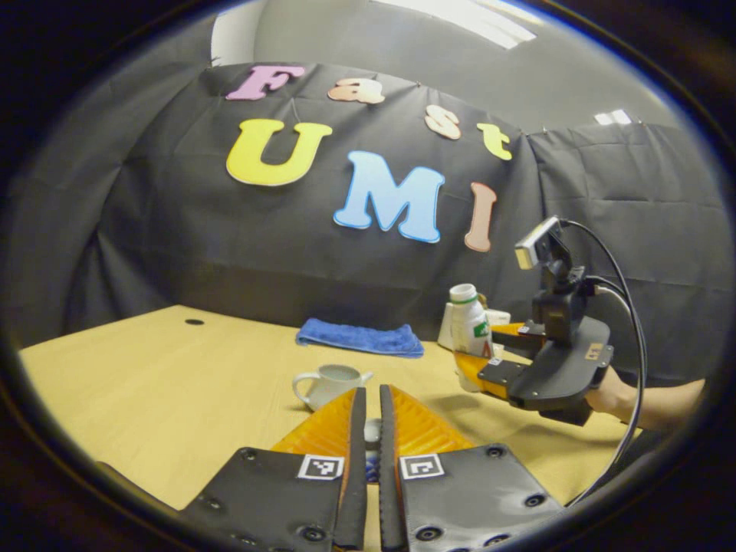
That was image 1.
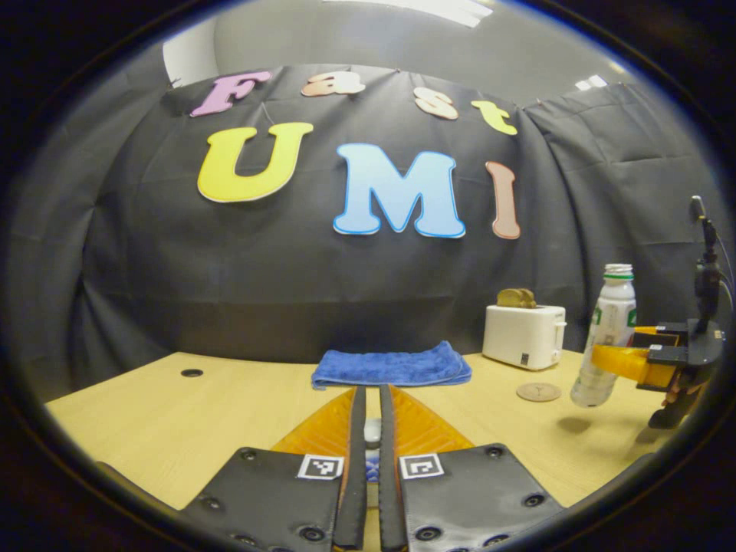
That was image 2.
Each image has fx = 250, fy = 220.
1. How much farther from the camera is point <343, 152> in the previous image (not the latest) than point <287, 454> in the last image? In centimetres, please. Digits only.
74.0
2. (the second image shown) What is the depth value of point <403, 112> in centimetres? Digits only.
72.2
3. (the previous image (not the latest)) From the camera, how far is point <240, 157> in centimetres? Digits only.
70.8
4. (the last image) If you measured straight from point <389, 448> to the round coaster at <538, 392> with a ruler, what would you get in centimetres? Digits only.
49.1
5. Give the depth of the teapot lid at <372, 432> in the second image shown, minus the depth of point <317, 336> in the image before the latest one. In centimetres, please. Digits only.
-58.1
